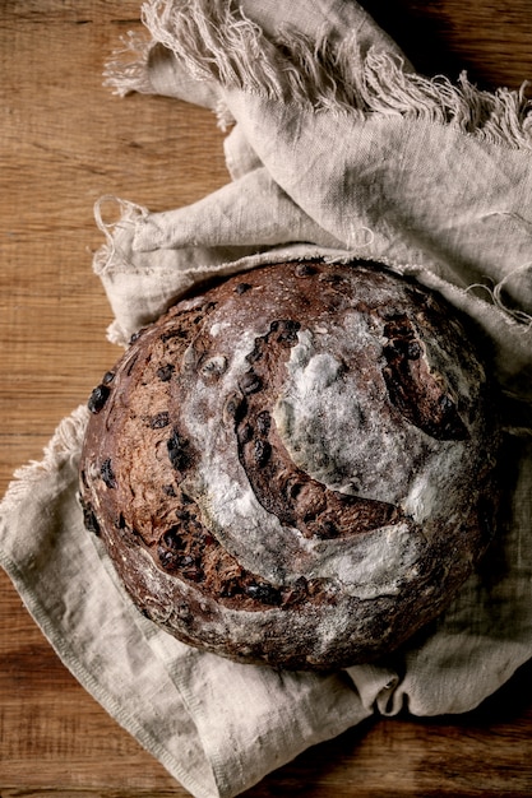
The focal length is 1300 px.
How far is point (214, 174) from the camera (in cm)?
82.6
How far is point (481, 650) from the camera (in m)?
0.80
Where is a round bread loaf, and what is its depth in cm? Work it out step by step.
Location: (295, 465)
Endpoints: (119, 573), (475, 355)
Apparent size = sqrt((475 - 119)^2 + (573 - 355)^2) = 417 px
Physical size: about 22.0 cm
Depth = focal length * physical size / apparent size = 1300 * 22.0 / 417 = 68.6 cm
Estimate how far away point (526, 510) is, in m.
0.80
